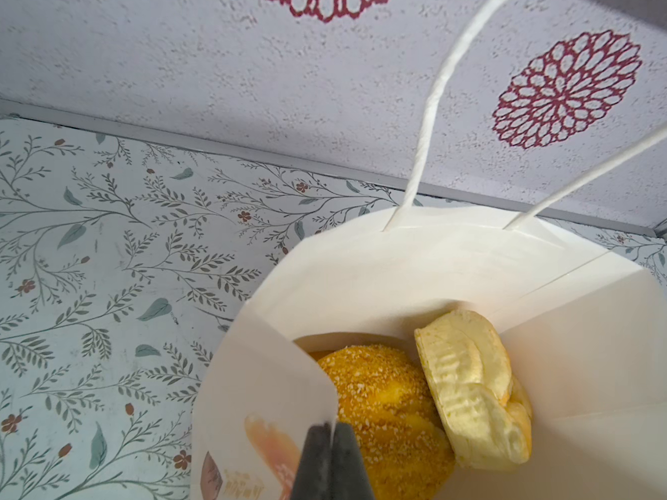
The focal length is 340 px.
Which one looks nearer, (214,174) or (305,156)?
(214,174)

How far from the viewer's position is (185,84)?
1.372 feet

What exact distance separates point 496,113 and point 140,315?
0.511 metres

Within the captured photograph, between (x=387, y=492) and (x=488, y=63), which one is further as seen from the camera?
(x=488, y=63)

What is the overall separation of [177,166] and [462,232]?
1.276ft

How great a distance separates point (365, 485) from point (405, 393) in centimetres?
13.5

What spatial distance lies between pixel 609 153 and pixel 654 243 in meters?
0.252

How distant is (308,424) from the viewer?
0.101 m

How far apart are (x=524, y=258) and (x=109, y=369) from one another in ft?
1.137

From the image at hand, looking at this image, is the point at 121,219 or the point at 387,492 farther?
the point at 121,219

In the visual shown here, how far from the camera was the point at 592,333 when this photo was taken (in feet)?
0.583

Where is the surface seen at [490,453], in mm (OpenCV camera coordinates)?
(81, 98, 173)

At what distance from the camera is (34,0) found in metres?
0.335

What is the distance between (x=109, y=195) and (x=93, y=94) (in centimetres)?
13.9

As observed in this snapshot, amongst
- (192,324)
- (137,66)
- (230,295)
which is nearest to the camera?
(192,324)

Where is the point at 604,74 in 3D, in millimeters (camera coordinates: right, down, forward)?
(347, -211, 433)

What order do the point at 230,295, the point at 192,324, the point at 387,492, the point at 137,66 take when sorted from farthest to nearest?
the point at 137,66
the point at 230,295
the point at 192,324
the point at 387,492

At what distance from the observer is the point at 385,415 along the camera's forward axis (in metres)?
0.187

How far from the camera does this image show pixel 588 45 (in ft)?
1.322

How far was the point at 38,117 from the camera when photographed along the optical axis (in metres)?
0.406

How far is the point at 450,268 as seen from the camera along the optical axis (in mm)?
180

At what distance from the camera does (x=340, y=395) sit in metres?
0.183

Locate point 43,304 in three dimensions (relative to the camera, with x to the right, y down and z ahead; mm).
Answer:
(-275, 49, 315)
